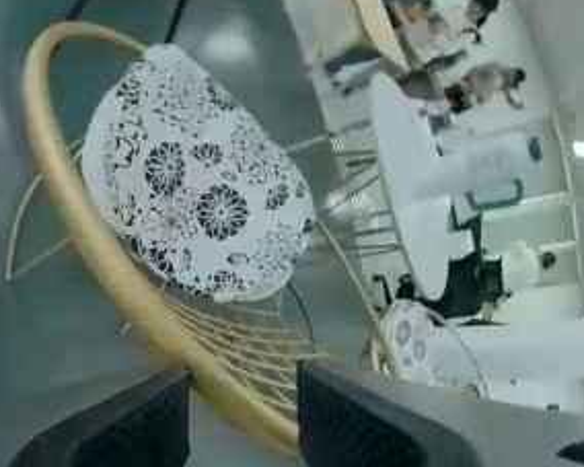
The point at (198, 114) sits 46.0 centimetres from the camera.
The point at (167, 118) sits 40.7 centimetres from the camera.
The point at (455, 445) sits 5.7 centimetres from the camera.
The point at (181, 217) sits 42.3 centimetres from the camera.
